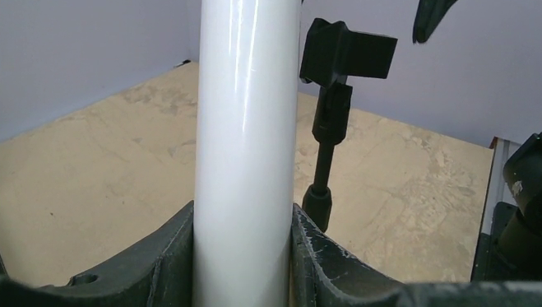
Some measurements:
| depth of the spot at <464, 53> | 60.5 cm |
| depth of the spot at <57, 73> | 64.9 cm |
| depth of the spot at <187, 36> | 90.7 cm |
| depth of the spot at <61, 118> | 64.7 cm |
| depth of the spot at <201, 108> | 11.0 cm |
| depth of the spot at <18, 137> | 58.8 cm |
